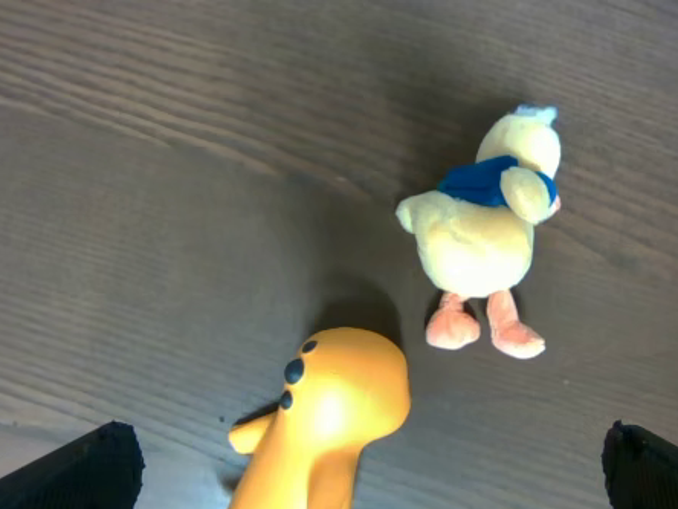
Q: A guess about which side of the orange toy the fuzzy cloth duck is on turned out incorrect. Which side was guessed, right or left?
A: left
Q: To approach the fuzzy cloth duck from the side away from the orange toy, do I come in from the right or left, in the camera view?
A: right
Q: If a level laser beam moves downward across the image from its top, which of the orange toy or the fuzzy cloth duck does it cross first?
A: the fuzzy cloth duck
